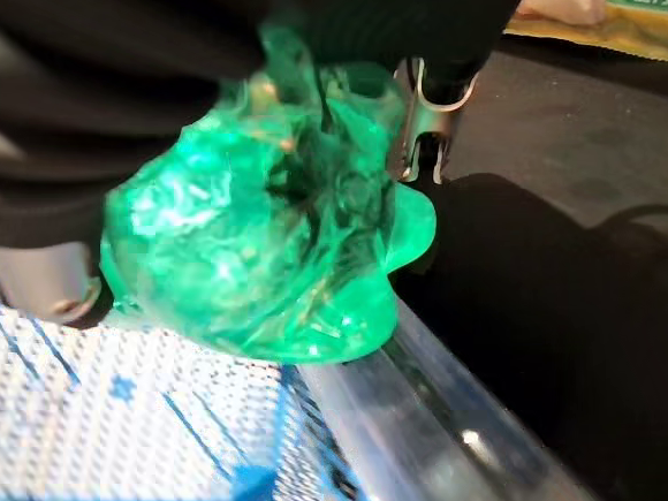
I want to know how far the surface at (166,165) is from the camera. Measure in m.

0.083 m

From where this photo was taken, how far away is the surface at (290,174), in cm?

9.1 cm

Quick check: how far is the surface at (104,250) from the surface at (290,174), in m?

0.052 m

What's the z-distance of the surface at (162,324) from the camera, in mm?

98 mm

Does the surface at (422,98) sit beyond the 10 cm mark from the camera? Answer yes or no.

yes

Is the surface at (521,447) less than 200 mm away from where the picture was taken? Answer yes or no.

yes

